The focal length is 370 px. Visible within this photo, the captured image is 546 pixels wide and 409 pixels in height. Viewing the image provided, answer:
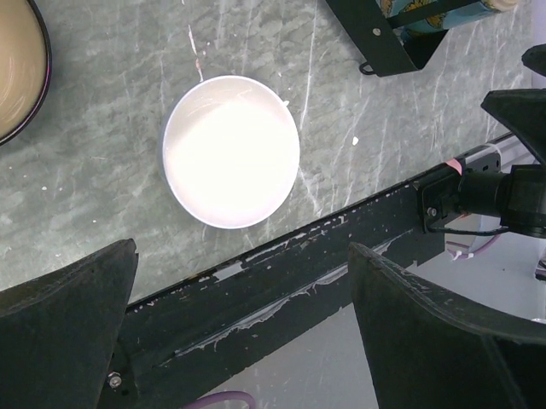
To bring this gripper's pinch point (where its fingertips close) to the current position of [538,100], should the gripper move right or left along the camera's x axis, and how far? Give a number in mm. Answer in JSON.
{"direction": "right", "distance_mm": 166}

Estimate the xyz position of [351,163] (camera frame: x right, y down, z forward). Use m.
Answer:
(0.093, -0.049, 0.442)

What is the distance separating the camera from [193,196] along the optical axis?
0.282 meters

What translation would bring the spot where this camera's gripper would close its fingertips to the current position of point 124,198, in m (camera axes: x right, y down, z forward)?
(-0.112, -0.024, 0.155)

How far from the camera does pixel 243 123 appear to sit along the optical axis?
314mm

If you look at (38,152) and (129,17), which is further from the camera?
(129,17)

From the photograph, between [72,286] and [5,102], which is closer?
[72,286]

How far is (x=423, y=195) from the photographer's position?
50.8cm

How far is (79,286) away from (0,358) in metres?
0.032

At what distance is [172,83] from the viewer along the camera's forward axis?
313 mm

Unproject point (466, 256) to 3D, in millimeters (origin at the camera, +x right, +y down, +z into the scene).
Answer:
(306, 82, 595)

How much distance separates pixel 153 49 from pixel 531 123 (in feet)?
0.907

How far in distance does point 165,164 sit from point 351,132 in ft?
0.821

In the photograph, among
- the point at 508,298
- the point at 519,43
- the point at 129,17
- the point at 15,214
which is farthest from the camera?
the point at 508,298

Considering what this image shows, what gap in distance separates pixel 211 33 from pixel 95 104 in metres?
0.120

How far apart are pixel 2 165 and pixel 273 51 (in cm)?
25.5

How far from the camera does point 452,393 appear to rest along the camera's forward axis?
0.072 meters

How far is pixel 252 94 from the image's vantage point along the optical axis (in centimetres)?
29.1

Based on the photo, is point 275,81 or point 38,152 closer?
point 38,152

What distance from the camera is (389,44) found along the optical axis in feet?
1.236

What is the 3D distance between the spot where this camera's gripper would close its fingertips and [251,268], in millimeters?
241

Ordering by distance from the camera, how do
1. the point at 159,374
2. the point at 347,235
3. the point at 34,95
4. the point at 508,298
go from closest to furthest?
the point at 34,95 → the point at 159,374 → the point at 347,235 → the point at 508,298

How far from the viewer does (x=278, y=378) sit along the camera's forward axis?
0.422 metres

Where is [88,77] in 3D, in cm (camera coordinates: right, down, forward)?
(-14.3, -9.8, 27.6)

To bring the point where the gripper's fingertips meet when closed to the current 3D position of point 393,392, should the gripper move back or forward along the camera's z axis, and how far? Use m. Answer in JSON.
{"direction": "back", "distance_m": 0.047}

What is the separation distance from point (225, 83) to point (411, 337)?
233 mm

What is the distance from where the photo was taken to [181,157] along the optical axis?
0.971 ft
